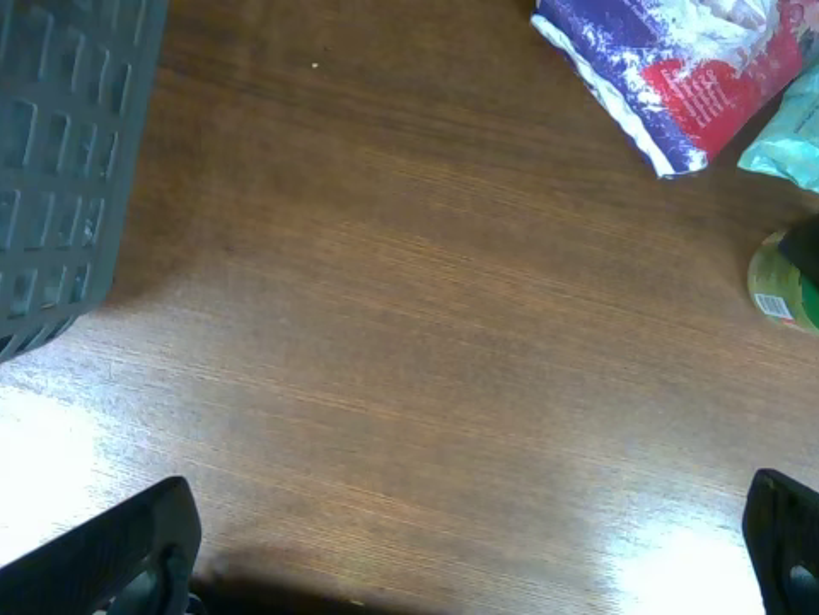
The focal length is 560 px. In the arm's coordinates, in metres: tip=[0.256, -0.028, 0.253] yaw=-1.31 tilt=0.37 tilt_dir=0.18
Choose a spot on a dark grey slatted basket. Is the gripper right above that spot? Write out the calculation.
Dark grey slatted basket: at (40, 62)
Spot straight below the gripper: (460, 326)
Offset right in the image ≈ -0.178 m
Offset up in the image ≈ 0.123 m
Image right, in the arm's axes = (cos(yaw), sin(yaw)) = (cos(-1.31), sin(-1.31)) = (0.258, -0.966)
Image up, in the arm's axes = (-sin(yaw), cos(yaw)) = (0.966, 0.258)
Move = offset right × image right + offset up × image up = -0.178 × (0.258, -0.966) + 0.123 × (0.966, 0.258) = (0.073, 0.204) m
Target = tip + move = (0.256, -0.028) + (0.073, 0.204) = (0.329, 0.176) m
Distance to move = √(0.073² + 0.204²) = 0.217 m
Lined up (within 0.02 m)? 0.217 ≥ 0.02, so no
